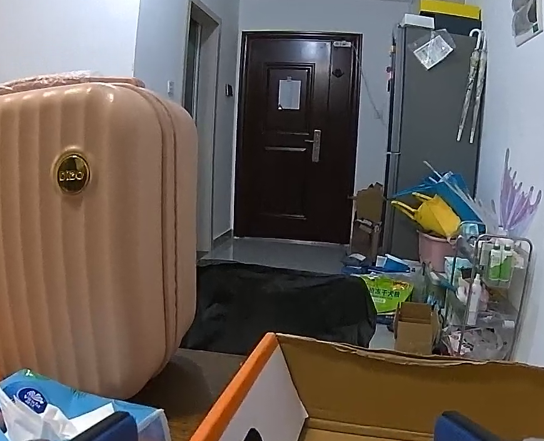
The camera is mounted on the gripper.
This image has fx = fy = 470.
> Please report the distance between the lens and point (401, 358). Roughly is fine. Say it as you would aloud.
Twenty-nine centimetres
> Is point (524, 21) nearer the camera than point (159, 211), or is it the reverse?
Point (159, 211)
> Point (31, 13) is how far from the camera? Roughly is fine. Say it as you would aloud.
Two hundred fifty-two centimetres
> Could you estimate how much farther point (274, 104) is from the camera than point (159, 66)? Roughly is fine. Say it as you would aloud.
One hundred seventy-six centimetres
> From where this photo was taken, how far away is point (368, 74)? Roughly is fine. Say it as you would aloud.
Four hundred thirty-seven centimetres
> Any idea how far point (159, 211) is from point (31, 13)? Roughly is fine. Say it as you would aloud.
Two hundred ninety-seven centimetres
